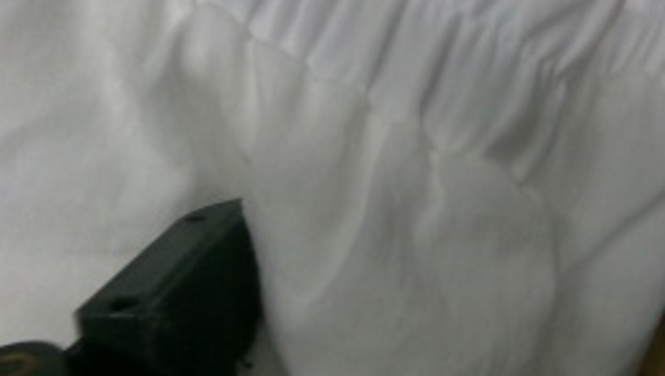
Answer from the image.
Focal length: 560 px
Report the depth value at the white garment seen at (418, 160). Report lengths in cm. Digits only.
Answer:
9.3
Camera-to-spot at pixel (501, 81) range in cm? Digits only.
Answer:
9.5
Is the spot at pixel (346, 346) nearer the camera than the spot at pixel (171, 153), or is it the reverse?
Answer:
spot at pixel (346, 346)
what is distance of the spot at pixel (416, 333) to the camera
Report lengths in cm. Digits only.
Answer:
8.0
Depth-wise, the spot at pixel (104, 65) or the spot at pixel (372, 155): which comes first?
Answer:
spot at pixel (372, 155)
